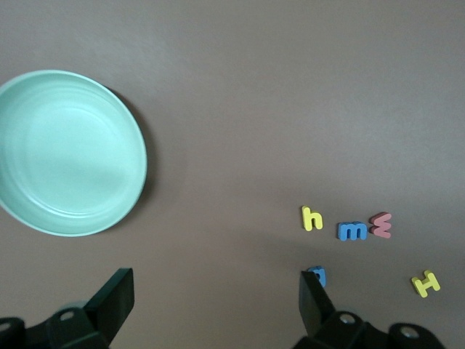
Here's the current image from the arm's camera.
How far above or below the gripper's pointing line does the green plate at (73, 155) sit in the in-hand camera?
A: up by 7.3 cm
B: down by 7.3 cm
A

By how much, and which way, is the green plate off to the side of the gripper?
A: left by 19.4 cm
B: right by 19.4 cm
A

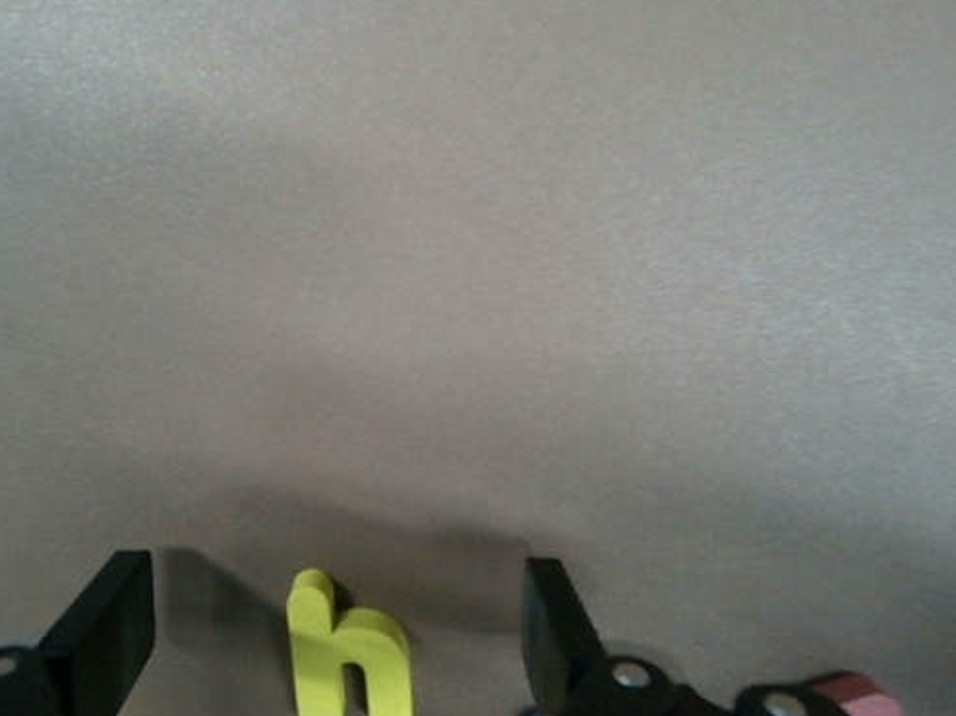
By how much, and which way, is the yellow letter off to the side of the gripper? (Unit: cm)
Right by 0.6 cm.

